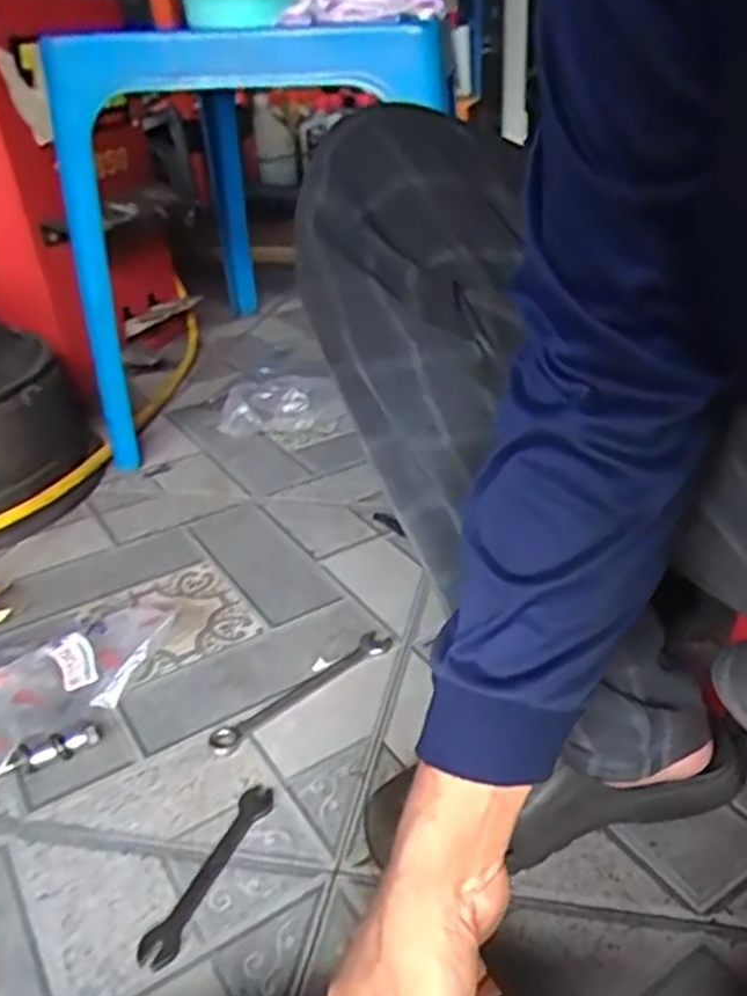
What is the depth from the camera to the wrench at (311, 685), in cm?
71.0
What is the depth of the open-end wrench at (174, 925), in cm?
56.4
